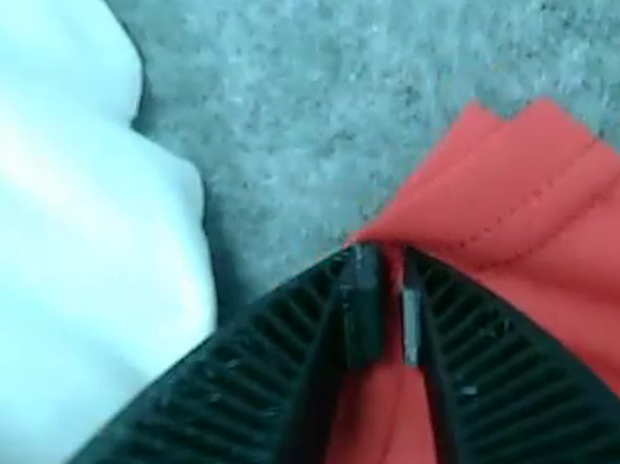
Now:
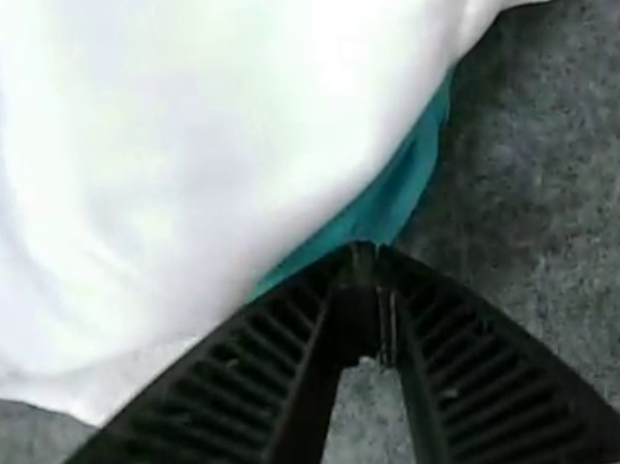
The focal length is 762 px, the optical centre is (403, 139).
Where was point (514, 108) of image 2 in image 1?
out of view
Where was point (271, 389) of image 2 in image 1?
on the gripper
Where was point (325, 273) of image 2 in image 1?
on the gripper
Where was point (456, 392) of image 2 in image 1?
on the gripper
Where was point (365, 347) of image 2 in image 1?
on the gripper
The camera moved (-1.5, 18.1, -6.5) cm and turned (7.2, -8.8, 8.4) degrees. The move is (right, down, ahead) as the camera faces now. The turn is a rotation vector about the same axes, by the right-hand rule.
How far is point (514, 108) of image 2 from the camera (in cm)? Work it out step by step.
Match in image 1: out of view, so can't triangulate
Estimated depth ~ 15.6 cm
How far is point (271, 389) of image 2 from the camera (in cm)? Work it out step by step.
Match in image 1: it moves with the camera, so can't triangulate
Estimated depth ~ 9.4 cm
